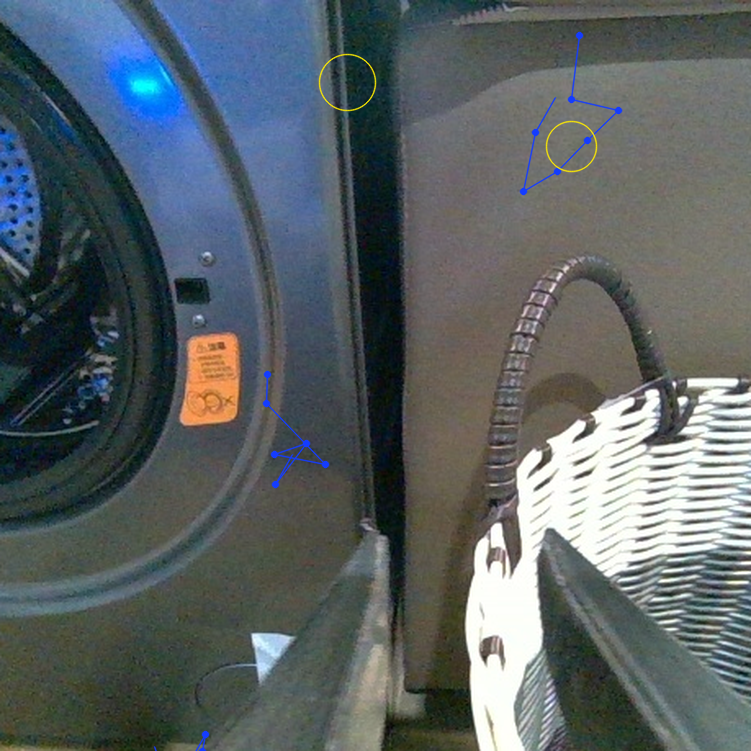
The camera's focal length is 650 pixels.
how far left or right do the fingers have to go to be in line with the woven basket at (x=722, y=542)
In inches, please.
right: 7.3
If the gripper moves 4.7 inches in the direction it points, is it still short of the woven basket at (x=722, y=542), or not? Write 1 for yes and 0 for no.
1
